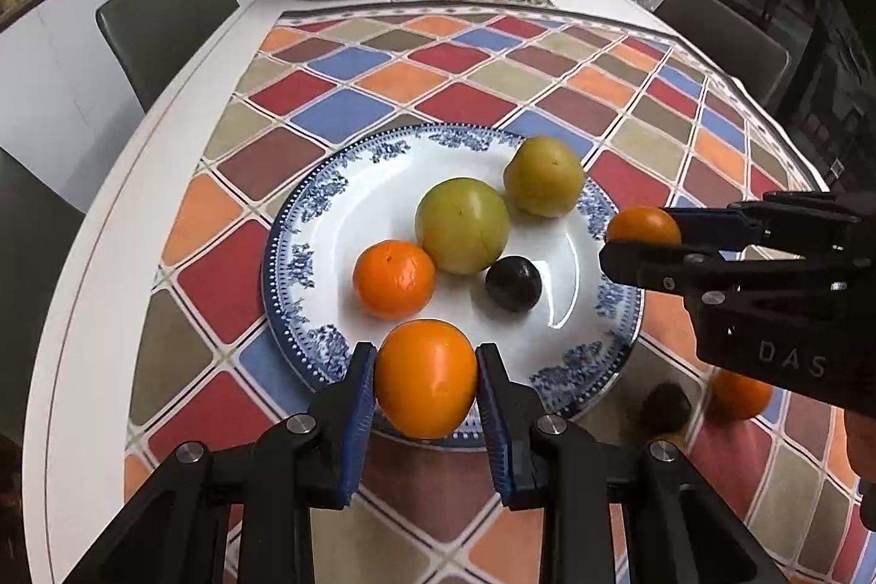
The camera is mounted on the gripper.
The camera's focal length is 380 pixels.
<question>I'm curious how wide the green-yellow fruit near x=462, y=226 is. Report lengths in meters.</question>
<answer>Somewhere near 0.048 meters.</answer>
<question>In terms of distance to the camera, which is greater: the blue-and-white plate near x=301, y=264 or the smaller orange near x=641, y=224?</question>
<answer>It's the blue-and-white plate.</answer>
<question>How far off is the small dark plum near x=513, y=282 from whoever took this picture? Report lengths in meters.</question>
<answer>Approximately 0.181 meters.</answer>
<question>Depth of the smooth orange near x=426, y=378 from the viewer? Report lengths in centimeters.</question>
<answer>It's roughly 9.8 centimeters from the lens.</answer>
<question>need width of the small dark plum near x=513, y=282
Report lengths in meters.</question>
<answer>About 0.030 meters, judging by the image.</answer>
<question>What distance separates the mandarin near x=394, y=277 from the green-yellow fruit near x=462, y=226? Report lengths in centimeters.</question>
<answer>It's about 4.0 centimeters.</answer>
